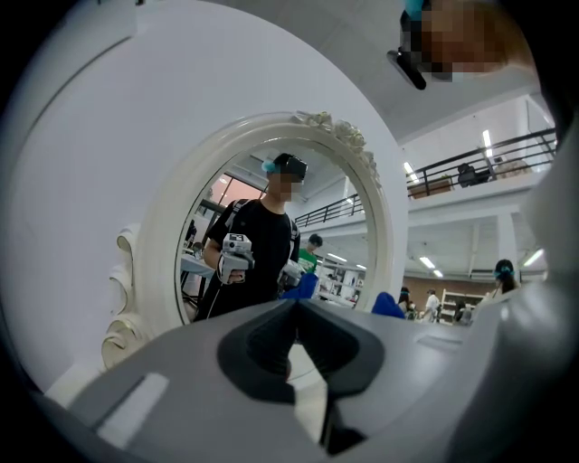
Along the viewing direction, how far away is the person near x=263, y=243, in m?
0.660 m.
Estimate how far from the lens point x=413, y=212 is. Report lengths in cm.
209.5 cm.
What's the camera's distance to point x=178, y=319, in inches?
6.0 in.
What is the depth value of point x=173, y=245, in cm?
15.7 cm.
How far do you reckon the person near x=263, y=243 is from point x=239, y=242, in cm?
23.6 cm.
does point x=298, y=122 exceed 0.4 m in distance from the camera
No.
